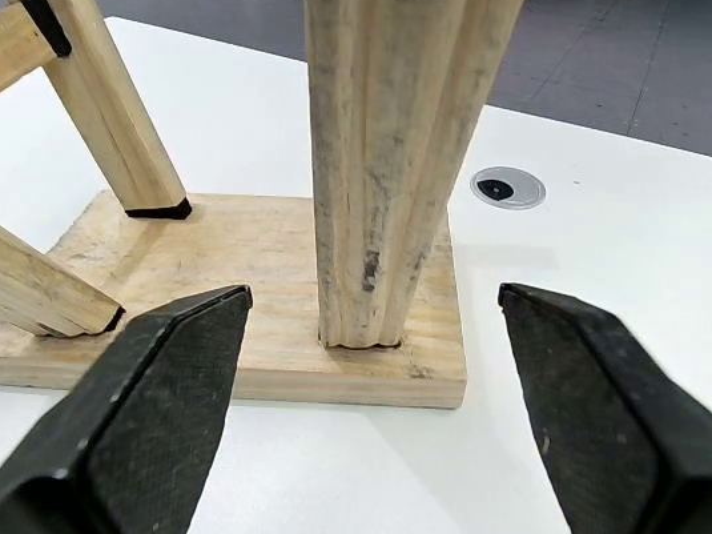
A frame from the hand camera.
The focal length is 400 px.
1. Distance of the point at (77, 288) from the lens?
192 millimeters
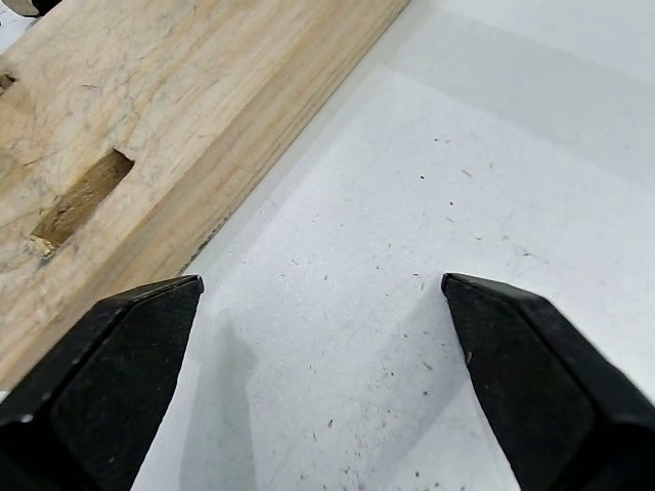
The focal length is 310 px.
2. Distance of the point at (141, 312) from the lens?
70 millimeters
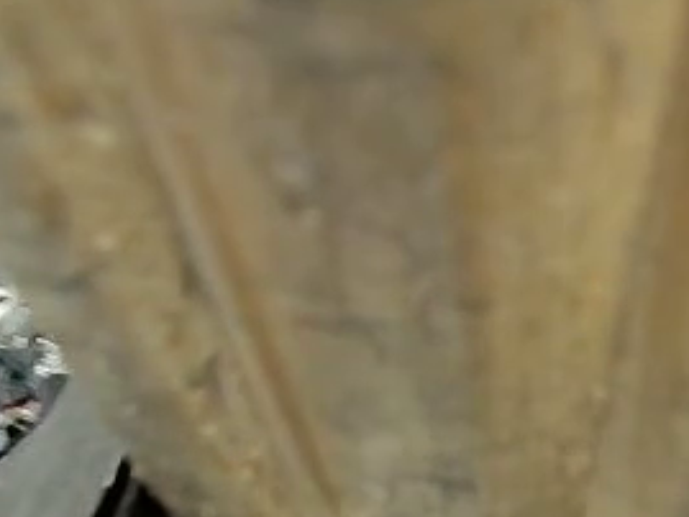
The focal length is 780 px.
3. Distance of the point at (42, 377) from the lens?
349 millimeters
